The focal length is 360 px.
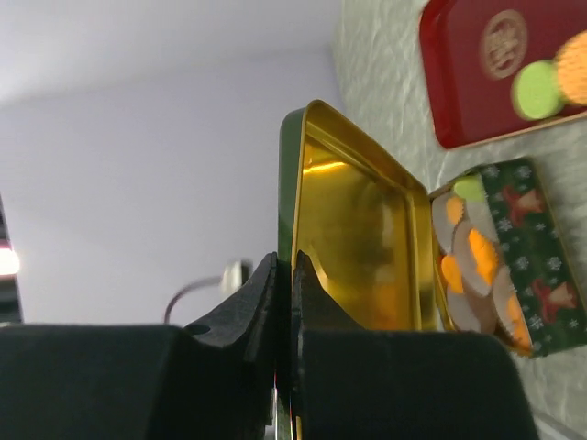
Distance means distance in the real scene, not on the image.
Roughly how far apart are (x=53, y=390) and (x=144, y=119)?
969 millimetres

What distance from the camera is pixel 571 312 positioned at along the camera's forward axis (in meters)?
0.29

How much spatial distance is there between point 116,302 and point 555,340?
0.87 meters

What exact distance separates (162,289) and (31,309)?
1.011 feet

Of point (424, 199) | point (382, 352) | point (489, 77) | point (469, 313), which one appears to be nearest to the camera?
point (382, 352)

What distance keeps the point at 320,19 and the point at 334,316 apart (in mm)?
865

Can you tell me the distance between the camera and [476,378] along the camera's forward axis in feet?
0.10

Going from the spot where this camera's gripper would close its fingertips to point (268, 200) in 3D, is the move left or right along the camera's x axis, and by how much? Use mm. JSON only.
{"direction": "left", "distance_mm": 74}

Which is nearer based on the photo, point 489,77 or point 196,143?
point 489,77

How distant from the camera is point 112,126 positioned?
0.88 m

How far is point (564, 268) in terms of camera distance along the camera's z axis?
11.55 inches

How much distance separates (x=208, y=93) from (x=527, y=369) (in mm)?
852

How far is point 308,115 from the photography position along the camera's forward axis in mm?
150

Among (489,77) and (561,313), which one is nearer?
(561,313)

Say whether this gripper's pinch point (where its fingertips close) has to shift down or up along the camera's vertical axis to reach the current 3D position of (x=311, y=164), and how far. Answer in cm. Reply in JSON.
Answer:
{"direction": "up", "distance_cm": 4.4}

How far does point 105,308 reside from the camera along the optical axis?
2.797 feet

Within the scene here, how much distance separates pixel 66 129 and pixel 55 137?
0.108 feet

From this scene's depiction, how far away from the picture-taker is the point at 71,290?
85.1cm

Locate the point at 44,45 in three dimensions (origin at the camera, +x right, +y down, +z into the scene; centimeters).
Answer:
(-50.0, -33.7, 69.7)

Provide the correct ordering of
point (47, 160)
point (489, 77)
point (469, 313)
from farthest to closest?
point (47, 160), point (469, 313), point (489, 77)

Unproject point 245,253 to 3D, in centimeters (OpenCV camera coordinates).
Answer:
(-13.4, 8.7, 88.2)

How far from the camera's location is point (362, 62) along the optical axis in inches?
27.70

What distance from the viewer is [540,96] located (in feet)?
0.92

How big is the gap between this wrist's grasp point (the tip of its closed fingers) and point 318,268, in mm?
23

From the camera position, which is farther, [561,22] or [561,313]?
[561,313]

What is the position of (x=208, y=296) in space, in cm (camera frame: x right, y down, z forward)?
(-22.1, 18.9, 86.9)

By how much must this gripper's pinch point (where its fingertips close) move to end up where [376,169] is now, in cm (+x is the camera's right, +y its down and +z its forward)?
(5.1, -4.8, 6.7)
